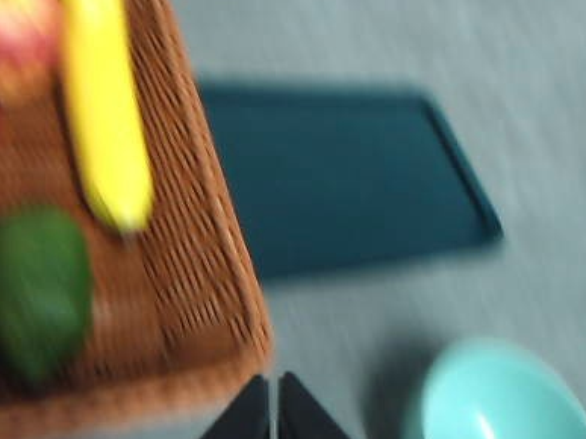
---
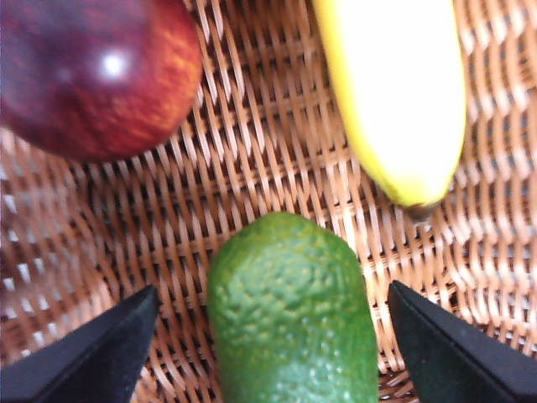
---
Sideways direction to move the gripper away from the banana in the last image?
Left.

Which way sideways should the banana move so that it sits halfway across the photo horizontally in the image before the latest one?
Right.

